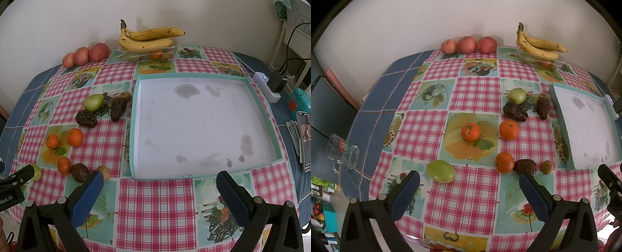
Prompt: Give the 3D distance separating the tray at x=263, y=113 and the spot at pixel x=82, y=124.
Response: approx. 16.1in

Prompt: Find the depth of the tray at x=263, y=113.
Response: approx. 9.1in

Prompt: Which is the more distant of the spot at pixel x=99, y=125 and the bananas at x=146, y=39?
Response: the bananas at x=146, y=39

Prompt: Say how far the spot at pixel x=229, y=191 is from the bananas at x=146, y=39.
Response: approx. 17.6in

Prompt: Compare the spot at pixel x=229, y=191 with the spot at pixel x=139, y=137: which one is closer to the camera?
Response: the spot at pixel x=229, y=191

